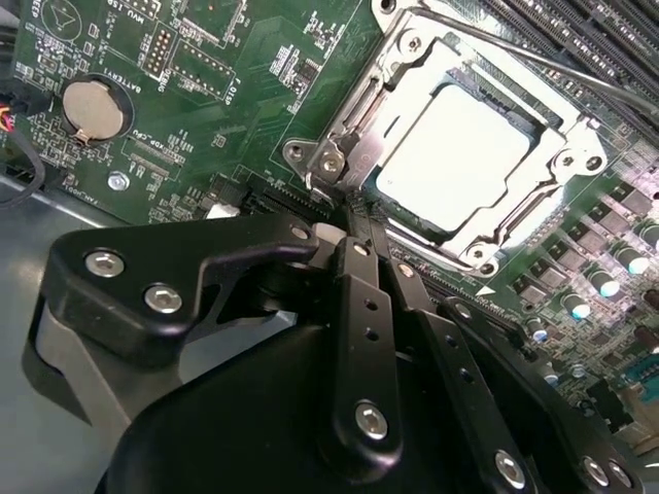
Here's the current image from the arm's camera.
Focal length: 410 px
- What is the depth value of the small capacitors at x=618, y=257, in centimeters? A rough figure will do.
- 17 centimetres
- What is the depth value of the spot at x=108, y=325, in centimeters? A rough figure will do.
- 7 centimetres
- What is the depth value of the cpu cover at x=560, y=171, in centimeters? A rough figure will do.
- 14 centimetres
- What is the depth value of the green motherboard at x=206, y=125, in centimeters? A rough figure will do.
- 14 centimetres
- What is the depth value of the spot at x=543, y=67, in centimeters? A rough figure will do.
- 13 centimetres
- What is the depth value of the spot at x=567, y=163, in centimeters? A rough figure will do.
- 14 centimetres
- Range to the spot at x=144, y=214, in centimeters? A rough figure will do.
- 16 centimetres
